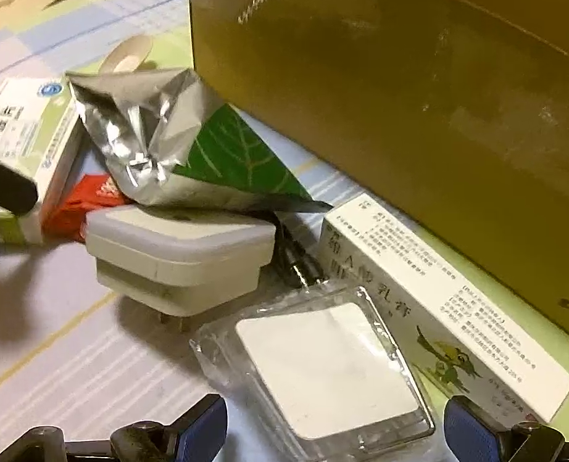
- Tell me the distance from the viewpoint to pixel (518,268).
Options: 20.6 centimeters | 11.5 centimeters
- 20.6 centimeters
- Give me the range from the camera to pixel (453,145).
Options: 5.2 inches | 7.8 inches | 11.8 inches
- 7.8 inches
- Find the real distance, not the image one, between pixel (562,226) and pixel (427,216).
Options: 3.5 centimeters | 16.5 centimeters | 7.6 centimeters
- 7.6 centimeters
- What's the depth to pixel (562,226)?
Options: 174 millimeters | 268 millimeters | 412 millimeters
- 174 millimeters
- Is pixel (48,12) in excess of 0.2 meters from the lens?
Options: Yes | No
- Yes
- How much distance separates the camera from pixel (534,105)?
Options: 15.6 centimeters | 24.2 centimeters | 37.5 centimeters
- 15.6 centimeters
